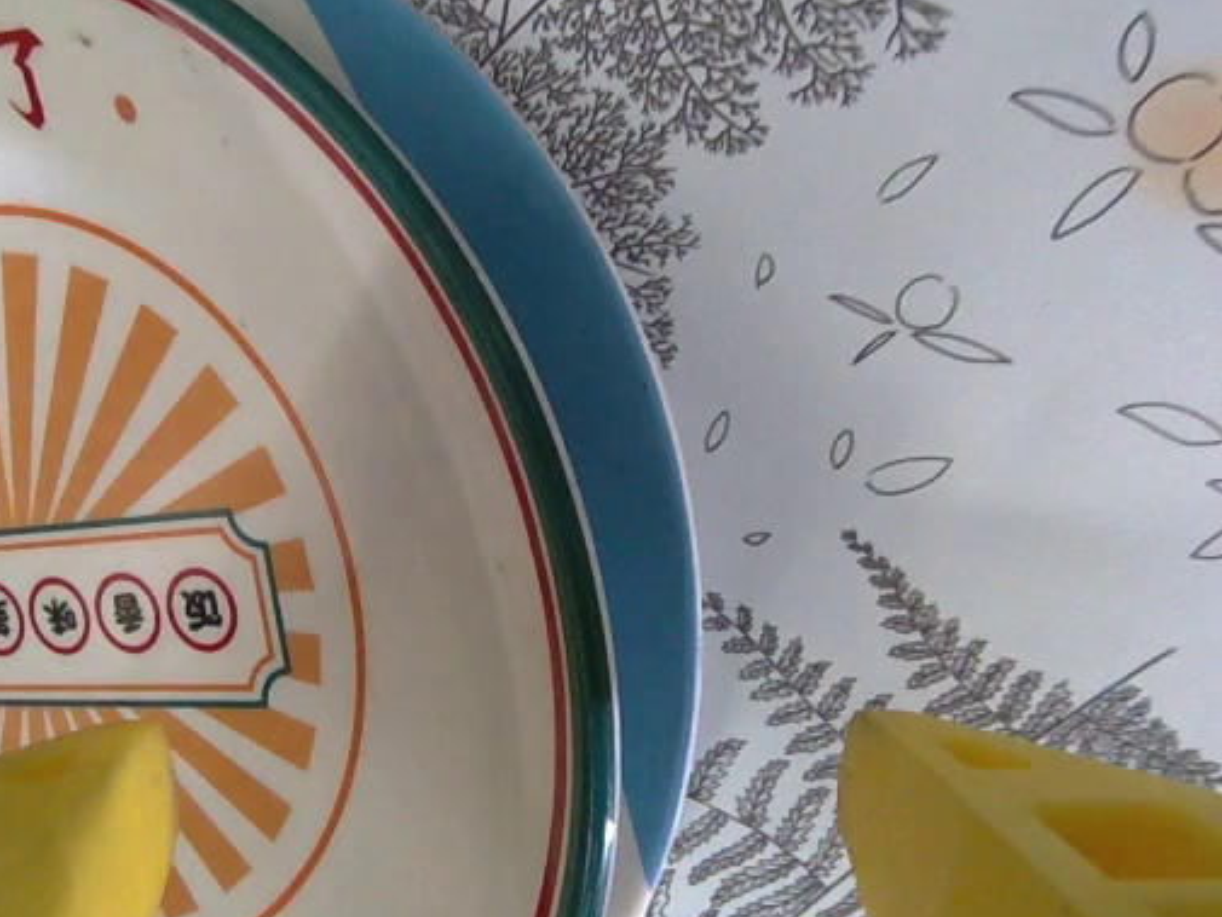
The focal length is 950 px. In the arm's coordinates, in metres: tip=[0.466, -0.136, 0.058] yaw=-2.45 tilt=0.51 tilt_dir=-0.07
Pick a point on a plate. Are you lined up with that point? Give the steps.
Plate: at (131, 407)
Where the gripper would land: (618, 628)
Gap right in the picture ≈ -0.067 m
Gap up in the picture ≈ 0.032 m
Picture right, in the arm's axes = (cos(yaw), sin(yaw)) = (cos(-2.45), sin(-2.45)) = (-0.770, -0.638)
Picture up, in the arm's axes = (-sin(yaw), cos(yaw)) = (0.638, -0.770)
Move = gap right × picture right + gap up × picture up = -0.067 × (-0.770, -0.638) + 0.032 × (0.638, -0.770) = (0.072, 0.018) m
Target = tip + move = (0.466, -0.136) + (0.072, 0.018) = (0.538, -0.118) m
Length of the move = √(0.072² + 0.018²) = 0.074 m
Lined up (within 0.02 m)? 0.074 ≥ 0.02, so no
